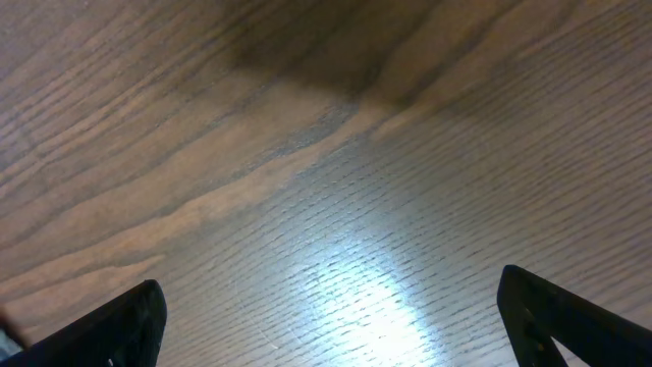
Could you figure out which of the spot at (245, 89) and the spot at (87, 262) is farther away? Answer: spot at (87, 262)
What's the camera's distance to the spot at (449, 104) (cm)? Number only. Answer: 16.4
What's the camera's distance to the spot at (31, 27) (cm)? Number only. Answer: 17.3
Report the depth value at the spot at (416, 81). In cm, please. Number only. Answer: 16.3
What distance is there between the spot at (31, 27) and the spot at (416, 81) (cm)? Number only. Answer: 20.3
